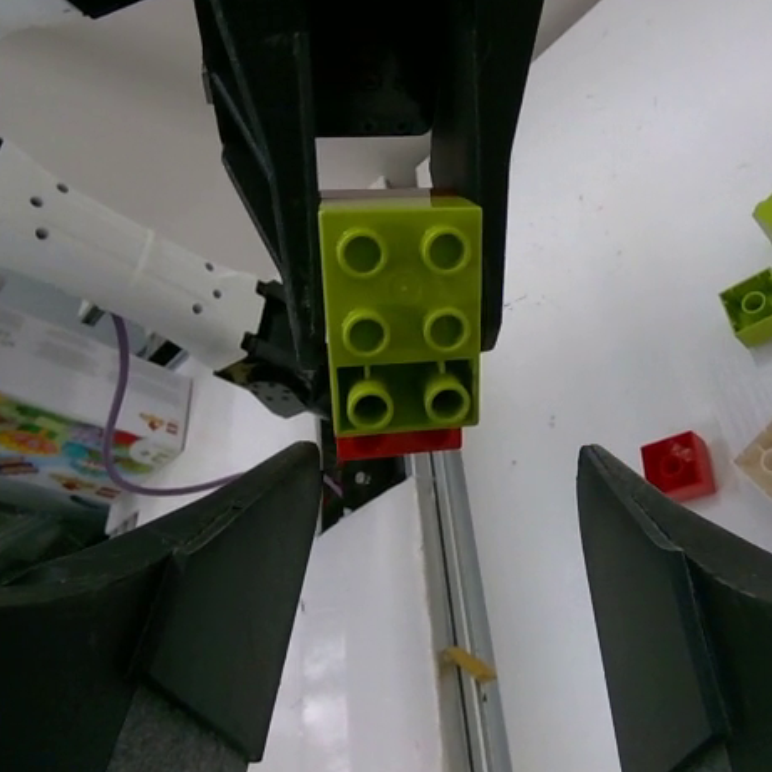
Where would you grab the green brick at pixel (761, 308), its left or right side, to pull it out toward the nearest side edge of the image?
Right
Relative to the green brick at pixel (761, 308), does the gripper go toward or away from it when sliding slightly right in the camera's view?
Toward
